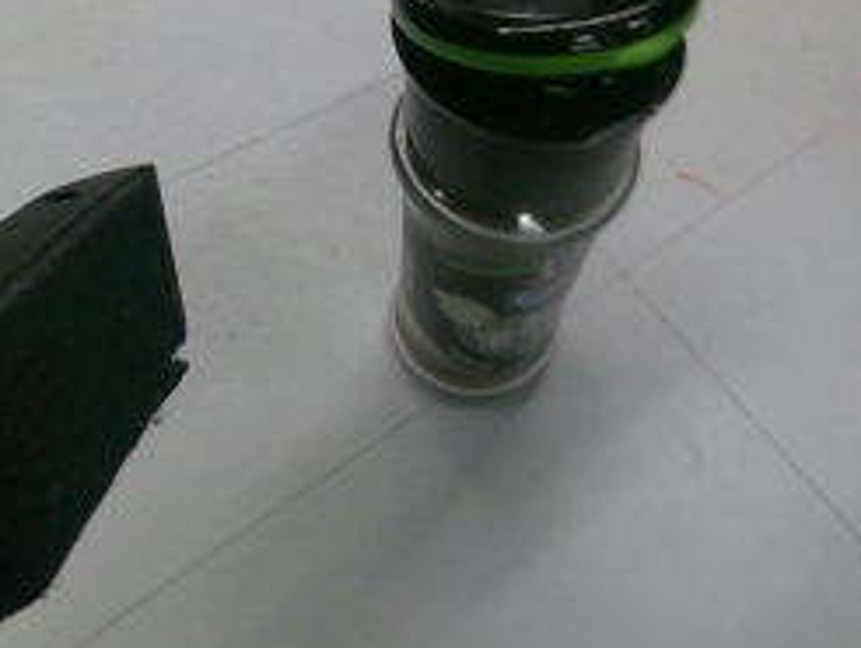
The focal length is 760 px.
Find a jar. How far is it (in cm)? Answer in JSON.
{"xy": [519, 145], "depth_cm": 10.1}
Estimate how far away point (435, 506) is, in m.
0.172
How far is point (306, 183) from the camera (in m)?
0.210
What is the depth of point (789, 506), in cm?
18.2
